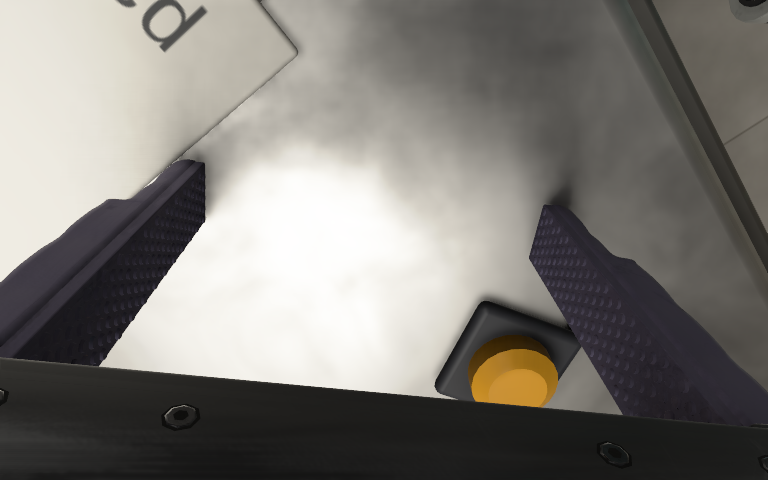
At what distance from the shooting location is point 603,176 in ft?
0.670

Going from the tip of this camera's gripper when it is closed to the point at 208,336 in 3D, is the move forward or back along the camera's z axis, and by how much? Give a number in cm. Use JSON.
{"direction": "forward", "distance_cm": 2.2}

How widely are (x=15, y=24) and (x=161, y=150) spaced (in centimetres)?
5.8

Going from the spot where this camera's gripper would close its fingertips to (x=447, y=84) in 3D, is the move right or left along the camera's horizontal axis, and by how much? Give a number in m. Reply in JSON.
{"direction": "right", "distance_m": 0.026}

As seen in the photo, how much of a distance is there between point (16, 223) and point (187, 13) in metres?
0.105

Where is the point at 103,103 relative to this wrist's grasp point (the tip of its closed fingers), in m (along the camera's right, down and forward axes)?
(-0.093, -0.036, -0.023)

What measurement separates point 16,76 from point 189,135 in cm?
5.8

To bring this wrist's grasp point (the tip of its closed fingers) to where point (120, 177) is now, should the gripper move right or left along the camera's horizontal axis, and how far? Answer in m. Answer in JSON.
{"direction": "left", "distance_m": 0.092}

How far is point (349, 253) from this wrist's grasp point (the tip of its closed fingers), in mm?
20

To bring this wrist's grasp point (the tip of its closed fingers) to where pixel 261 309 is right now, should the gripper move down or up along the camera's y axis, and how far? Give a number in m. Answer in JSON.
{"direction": "down", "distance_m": 0.040}

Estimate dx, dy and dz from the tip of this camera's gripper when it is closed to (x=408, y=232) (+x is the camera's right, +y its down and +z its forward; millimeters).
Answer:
(13, 8, 4)

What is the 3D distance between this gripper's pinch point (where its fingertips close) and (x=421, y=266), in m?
0.031

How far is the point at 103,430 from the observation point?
66 millimetres

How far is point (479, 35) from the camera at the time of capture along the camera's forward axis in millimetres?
182

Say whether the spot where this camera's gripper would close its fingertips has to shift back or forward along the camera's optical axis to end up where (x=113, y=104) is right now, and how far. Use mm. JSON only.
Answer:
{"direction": "back", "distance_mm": 23}

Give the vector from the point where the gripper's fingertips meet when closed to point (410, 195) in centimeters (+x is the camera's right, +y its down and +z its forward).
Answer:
(1.4, -0.6, -0.2)

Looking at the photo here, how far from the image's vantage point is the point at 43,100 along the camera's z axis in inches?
7.23

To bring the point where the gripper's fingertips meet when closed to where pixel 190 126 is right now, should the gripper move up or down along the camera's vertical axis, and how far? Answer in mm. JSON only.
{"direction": "up", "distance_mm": 29}

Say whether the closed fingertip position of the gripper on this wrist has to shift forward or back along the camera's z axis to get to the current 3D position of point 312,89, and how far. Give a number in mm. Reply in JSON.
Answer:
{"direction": "back", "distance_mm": 20}

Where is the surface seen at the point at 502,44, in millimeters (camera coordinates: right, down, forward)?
(41, -67, 183)
